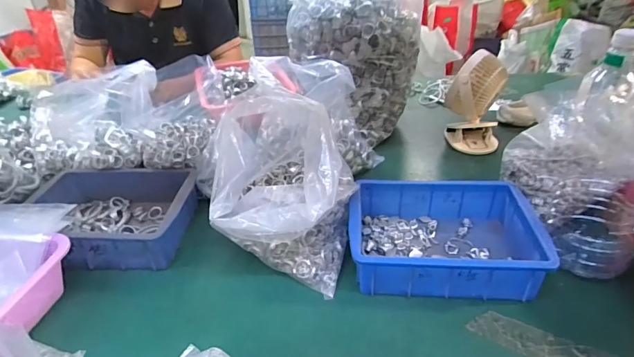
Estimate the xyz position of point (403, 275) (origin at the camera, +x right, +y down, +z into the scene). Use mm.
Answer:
(107, 120, 479)

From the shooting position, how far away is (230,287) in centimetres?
53.2

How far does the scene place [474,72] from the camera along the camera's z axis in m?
0.75

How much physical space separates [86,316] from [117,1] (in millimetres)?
888

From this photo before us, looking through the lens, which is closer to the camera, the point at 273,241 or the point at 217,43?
the point at 273,241

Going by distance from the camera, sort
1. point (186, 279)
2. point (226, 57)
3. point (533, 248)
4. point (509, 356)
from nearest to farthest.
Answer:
1. point (509, 356)
2. point (533, 248)
3. point (186, 279)
4. point (226, 57)

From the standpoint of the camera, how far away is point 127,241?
53.5cm

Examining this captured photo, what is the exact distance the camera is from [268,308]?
49.7 centimetres

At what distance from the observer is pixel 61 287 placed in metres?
0.52

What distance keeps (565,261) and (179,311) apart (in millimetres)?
527

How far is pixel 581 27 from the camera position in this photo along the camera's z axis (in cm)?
178.8

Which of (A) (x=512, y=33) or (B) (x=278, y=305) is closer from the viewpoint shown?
(B) (x=278, y=305)

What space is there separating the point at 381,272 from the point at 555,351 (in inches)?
8.05

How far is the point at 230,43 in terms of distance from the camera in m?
1.12

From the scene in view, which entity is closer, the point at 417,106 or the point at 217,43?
the point at 417,106

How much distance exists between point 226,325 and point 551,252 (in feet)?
1.31

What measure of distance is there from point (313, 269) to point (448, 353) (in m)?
0.19

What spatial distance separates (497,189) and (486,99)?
9.80 inches

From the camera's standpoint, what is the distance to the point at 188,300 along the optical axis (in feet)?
1.69

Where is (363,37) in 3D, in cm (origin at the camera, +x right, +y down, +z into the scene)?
(8.9, -27.3, 74.5)

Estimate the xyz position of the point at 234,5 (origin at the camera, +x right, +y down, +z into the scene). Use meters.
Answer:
(-0.559, -1.168, 2.613)

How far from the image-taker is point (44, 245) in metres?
0.50

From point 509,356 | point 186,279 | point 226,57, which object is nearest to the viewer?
point 509,356
